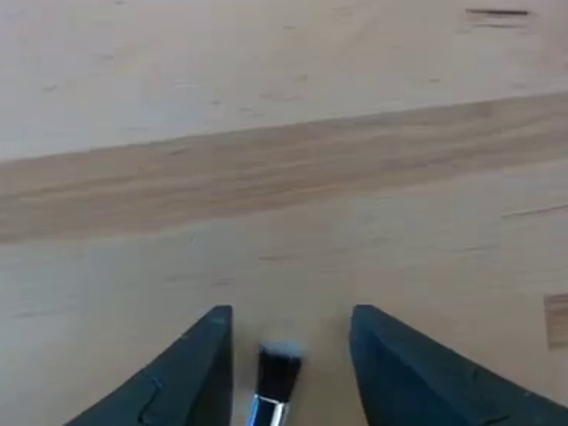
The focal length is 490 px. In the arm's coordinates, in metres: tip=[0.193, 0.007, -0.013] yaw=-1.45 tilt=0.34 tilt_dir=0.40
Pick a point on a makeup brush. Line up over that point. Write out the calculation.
Makeup brush: at (267, 410)
Going straight down, the gripper lands at: (303, 326)
Offset right in the picture ~ -0.008 m
Offset up in the picture ~ -0.019 m
Picture right, in the arm's axes = (cos(yaw), sin(yaw)) = (cos(-1.45), sin(-1.45)) = (0.121, -0.993)
Picture up, in the arm's axes = (-sin(yaw), cos(yaw)) = (0.993, 0.121)
Move = offset right * picture right + offset up * picture up = -0.008 * (0.121, -0.993) + (-0.019) * (0.993, 0.121) = (-0.020, 0.006) m
New position = tip + move = (0.193, 0.007) + (-0.020, 0.006) = (0.173, 0.013) m
Length of the move = sqrt((-0.020)**2 + 0.006**2) = 0.021 m
Lined up to begin with (within 0.02 m)? 0.021 >= 0.02, so no
